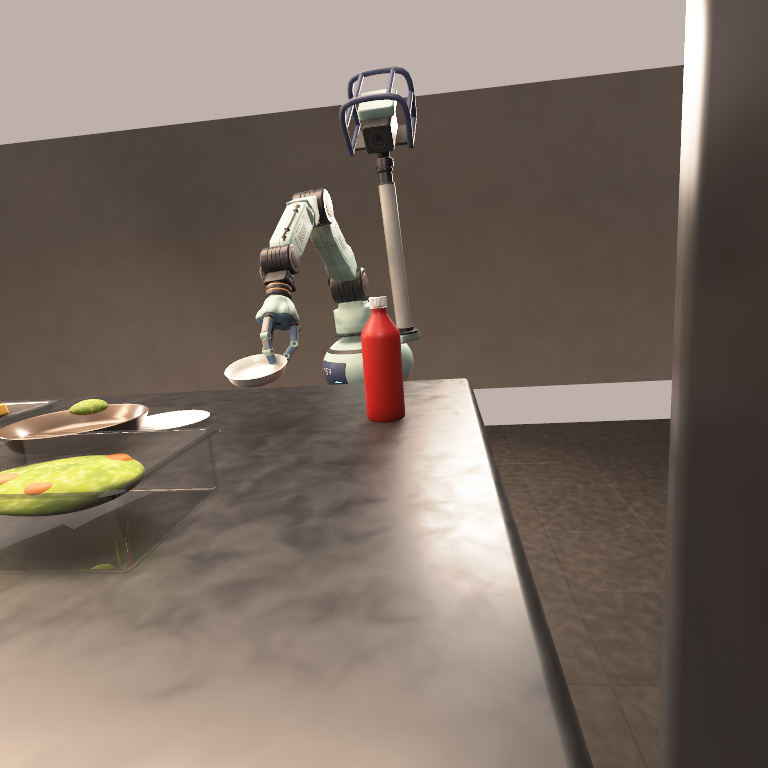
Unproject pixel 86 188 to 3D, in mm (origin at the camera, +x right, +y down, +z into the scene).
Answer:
(-3278, -2154, 5511)

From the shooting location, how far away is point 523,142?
16.231 ft

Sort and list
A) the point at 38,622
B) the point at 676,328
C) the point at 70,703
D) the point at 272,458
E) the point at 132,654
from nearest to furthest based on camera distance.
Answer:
1. the point at 676,328
2. the point at 70,703
3. the point at 132,654
4. the point at 38,622
5. the point at 272,458

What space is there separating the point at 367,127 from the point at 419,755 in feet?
4.958

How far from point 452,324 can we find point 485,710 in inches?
203.29

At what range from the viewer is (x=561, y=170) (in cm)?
495.9

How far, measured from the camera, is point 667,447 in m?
3.269

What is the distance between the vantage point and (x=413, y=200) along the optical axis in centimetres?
516.5

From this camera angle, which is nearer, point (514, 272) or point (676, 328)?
point (676, 328)

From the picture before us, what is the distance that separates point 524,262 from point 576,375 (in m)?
1.320

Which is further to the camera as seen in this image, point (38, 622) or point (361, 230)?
point (361, 230)

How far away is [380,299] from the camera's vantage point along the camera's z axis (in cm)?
98.2

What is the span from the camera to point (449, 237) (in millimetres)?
5197

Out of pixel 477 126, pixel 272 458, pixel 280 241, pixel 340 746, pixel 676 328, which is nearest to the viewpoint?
pixel 676 328

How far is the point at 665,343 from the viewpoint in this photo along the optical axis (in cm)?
516.8

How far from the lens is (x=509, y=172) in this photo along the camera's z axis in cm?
501.4

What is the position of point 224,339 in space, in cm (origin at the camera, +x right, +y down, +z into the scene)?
(-180.9, -50.5, 567.5)

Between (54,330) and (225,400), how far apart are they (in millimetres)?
5730

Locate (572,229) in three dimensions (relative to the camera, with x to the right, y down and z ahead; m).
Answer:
(1.904, -1.561, 5.053)

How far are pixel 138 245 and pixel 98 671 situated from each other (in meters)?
6.039

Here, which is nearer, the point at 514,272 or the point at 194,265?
the point at 514,272

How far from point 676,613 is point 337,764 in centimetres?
29.9

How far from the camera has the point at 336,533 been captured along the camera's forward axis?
1.842 feet
